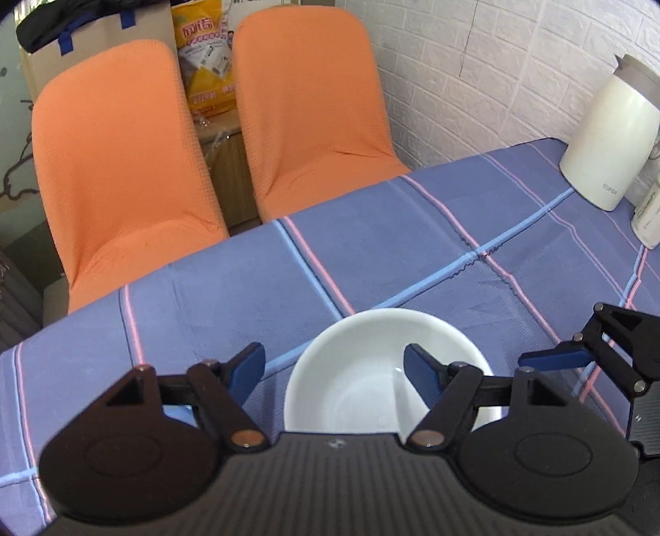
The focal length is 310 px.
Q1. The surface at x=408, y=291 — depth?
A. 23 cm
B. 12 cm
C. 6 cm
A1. A

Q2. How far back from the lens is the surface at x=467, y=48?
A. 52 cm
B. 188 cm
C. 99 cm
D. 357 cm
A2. A

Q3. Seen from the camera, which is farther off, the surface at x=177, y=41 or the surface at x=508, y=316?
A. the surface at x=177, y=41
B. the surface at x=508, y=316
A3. A

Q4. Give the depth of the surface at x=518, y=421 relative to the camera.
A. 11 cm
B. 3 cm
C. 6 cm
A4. C

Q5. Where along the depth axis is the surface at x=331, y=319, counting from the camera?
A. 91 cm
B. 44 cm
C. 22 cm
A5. C

